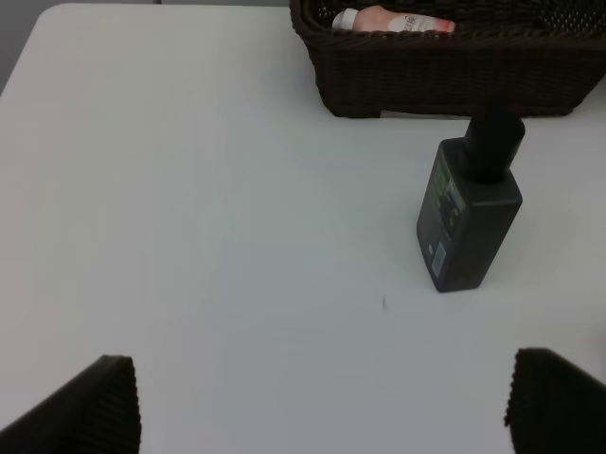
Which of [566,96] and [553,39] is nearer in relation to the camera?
[553,39]

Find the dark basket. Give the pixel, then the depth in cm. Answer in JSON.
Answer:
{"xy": [445, 77], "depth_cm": 49.6}

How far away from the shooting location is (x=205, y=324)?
414mm

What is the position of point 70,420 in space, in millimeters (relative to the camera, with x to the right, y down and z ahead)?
(-34, 29, 86)

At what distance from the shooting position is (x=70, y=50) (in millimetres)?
628

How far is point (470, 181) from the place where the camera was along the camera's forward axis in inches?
14.34

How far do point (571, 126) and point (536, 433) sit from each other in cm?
52.2

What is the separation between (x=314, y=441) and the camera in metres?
0.362

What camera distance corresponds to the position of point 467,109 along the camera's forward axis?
536 mm

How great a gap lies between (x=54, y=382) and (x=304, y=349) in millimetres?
167

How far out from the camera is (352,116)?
0.559m

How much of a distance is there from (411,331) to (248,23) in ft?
1.390

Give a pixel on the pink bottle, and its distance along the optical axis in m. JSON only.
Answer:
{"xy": [393, 19], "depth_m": 0.548}

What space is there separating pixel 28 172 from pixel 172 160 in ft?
0.405

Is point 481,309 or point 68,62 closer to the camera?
point 481,309

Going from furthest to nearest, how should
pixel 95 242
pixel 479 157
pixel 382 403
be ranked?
pixel 95 242 > pixel 382 403 > pixel 479 157

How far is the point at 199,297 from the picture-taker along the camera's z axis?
0.429 meters

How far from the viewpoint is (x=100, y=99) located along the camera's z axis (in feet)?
1.884

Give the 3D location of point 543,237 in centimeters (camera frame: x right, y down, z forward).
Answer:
(19.7, 1.2, 47.1)
